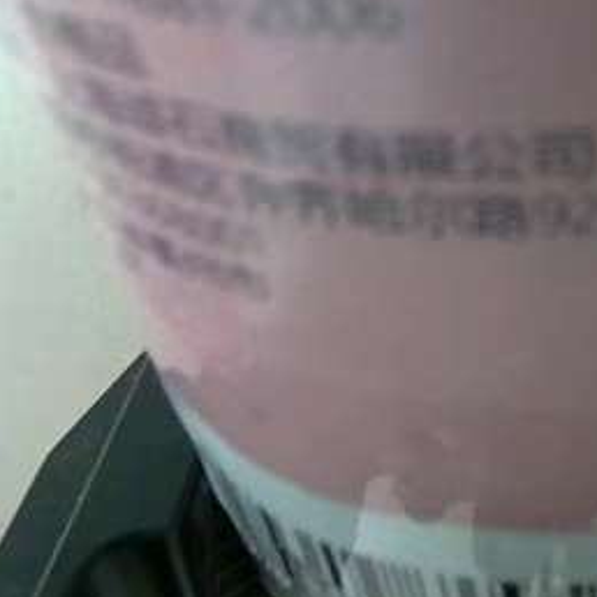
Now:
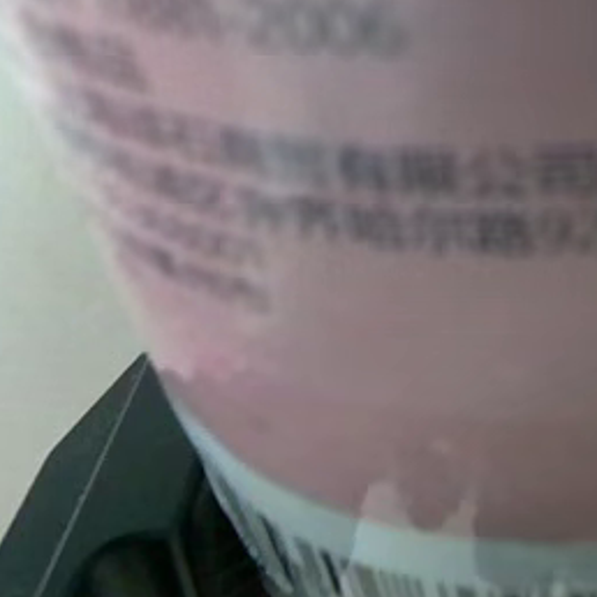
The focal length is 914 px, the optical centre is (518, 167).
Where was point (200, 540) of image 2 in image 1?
on the gripper
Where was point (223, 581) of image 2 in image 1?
on the gripper
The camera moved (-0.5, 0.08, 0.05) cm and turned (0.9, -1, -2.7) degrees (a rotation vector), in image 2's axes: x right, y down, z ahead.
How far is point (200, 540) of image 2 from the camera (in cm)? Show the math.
Same point in image 1: it moves with the camera, so can't triangulate
Estimated depth ≈ 6.2 cm
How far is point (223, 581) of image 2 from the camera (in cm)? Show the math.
Same point in image 1: it moves with the camera, so can't triangulate
Estimated depth ≈ 6.5 cm
